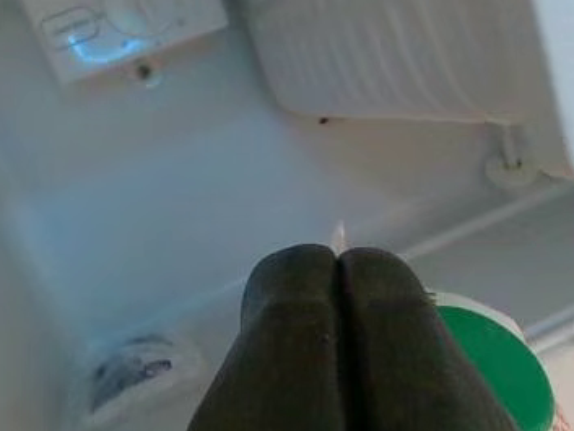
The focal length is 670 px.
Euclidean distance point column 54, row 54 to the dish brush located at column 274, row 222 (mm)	not in this picture
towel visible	false
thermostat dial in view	true
